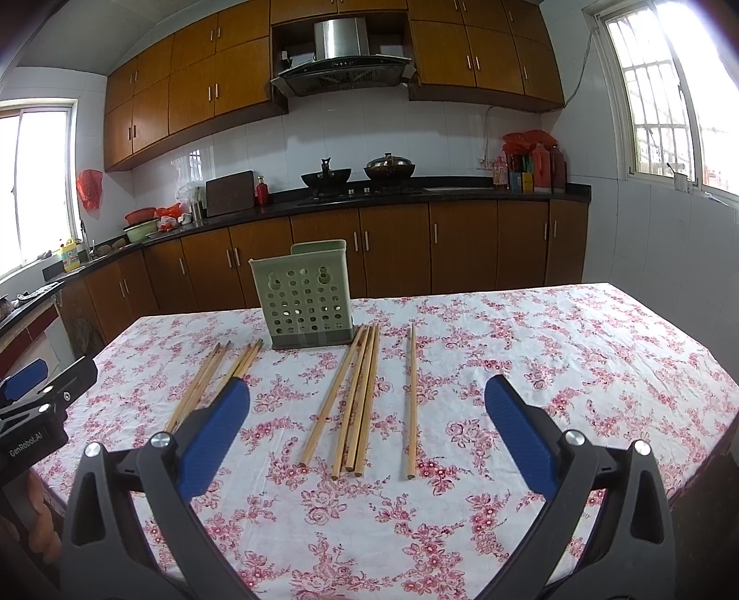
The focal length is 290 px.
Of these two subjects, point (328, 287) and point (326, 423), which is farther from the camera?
point (328, 287)

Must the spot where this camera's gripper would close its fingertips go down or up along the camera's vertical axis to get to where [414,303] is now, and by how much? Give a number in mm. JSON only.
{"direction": "up", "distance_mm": 32}

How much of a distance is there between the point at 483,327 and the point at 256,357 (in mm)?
356

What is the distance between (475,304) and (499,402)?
0.436 metres

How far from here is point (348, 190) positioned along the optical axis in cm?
168.4

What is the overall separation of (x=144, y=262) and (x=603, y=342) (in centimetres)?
229.5

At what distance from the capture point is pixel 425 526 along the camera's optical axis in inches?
6.34

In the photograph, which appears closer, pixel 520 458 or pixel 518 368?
pixel 520 458

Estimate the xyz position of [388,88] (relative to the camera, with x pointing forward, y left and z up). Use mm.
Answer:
(1639, -144, 1545)

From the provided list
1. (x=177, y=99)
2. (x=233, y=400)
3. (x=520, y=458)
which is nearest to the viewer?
(x=520, y=458)

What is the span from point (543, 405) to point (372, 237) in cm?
135.5

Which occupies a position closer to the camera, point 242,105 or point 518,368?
point 518,368

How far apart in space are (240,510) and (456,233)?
1570mm

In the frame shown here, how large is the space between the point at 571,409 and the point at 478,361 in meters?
0.142

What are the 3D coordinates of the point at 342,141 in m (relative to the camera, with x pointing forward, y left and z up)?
(1.796, 0.185, 1.141)

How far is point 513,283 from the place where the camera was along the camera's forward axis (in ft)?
5.374

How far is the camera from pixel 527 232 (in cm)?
149.8

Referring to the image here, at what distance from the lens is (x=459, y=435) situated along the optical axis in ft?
0.797

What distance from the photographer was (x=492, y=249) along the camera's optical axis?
1.546 m

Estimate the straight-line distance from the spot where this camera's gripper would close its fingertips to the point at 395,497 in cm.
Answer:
13.9

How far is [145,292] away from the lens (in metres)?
1.522

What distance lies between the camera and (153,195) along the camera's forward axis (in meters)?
1.866

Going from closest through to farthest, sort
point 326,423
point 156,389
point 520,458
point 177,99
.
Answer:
point 520,458 → point 326,423 → point 156,389 → point 177,99

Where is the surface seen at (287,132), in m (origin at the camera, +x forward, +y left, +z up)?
(1.754, 0.592, 1.237)

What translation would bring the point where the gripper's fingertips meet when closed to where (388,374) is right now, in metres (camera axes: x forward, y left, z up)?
(0.214, -0.023, -0.054)

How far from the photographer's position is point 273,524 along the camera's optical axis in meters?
0.166

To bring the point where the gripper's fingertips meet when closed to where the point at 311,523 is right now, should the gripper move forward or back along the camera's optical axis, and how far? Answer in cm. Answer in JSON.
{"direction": "forward", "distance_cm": 4.0}
